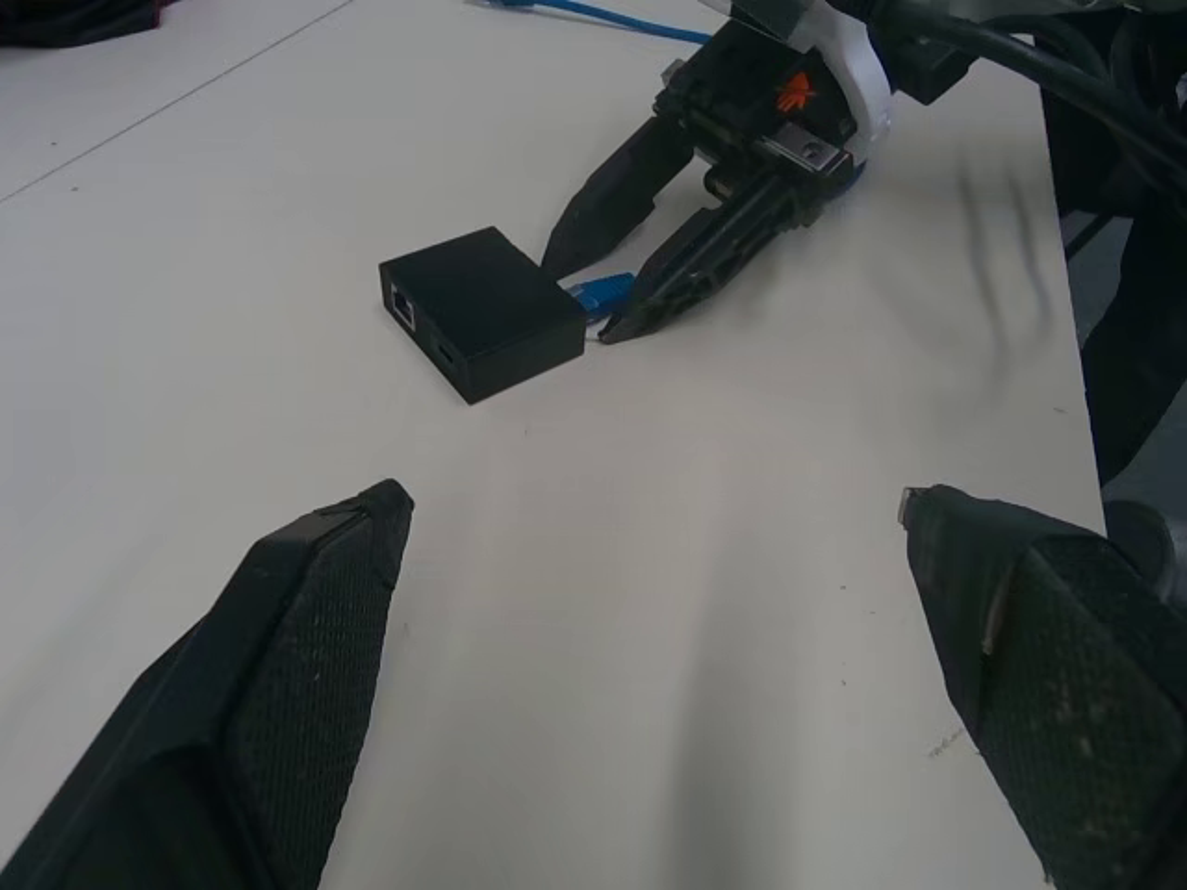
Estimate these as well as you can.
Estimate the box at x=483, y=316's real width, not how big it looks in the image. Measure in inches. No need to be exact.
~2in
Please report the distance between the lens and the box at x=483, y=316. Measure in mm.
~231mm
